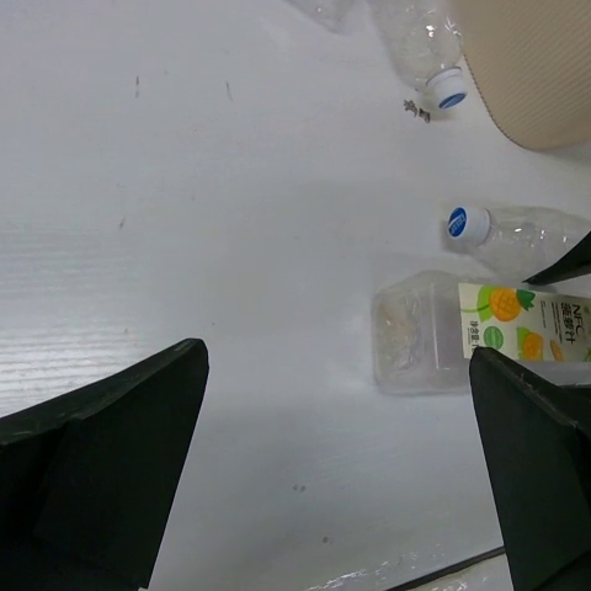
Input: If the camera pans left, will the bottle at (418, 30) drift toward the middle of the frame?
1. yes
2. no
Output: 2
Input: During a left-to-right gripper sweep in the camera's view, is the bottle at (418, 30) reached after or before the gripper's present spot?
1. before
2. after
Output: 2
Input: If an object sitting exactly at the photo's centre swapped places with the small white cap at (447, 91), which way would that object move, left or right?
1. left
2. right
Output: 2
